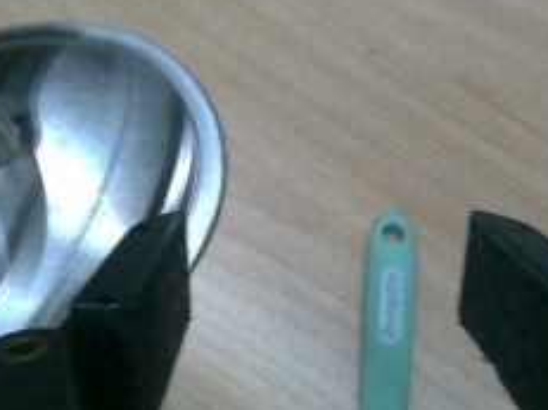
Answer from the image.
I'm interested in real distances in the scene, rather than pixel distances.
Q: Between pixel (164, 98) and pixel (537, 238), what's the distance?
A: 149 millimetres
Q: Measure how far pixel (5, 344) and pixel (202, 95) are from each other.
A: 146 millimetres
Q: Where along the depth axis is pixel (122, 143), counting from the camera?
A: 189 millimetres
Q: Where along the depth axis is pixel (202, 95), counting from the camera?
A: 199 millimetres
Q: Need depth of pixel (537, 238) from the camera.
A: 86 millimetres
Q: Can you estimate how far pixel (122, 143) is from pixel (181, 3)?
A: 78 millimetres
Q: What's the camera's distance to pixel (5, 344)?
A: 66 millimetres
